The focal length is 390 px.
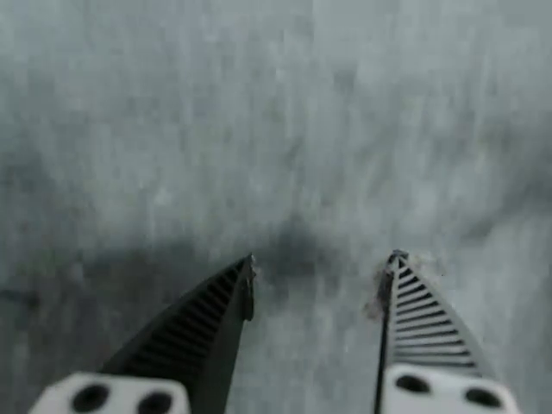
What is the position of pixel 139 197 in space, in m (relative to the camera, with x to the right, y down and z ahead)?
(-0.061, -0.004, 0.174)

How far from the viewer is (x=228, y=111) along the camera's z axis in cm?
19.2

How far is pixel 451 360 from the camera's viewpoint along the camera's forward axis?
79 mm

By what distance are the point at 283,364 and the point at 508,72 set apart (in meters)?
0.183

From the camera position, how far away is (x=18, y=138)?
18.6 centimetres

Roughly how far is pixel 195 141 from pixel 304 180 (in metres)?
0.055

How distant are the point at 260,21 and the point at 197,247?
133 millimetres

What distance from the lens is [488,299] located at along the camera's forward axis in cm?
15.7

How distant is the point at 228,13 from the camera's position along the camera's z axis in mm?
219

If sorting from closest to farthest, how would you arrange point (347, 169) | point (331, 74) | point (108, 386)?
point (108, 386) < point (347, 169) < point (331, 74)

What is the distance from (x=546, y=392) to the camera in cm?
14.4

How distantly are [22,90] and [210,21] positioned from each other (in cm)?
10.4

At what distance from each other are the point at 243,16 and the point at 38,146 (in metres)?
0.126

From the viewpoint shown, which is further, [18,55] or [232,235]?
[18,55]

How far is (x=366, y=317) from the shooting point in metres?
0.154

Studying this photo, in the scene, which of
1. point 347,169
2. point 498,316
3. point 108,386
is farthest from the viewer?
point 347,169

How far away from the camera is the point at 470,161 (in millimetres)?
181

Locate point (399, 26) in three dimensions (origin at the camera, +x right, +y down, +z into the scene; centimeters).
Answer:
(6.9, -10.0, 21.5)

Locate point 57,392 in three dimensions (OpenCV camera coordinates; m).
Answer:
(-0.040, 0.034, 0.070)

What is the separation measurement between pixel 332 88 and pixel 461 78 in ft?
0.219

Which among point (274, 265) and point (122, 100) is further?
point (122, 100)

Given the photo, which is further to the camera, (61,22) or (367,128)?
(61,22)

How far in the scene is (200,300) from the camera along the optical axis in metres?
0.107
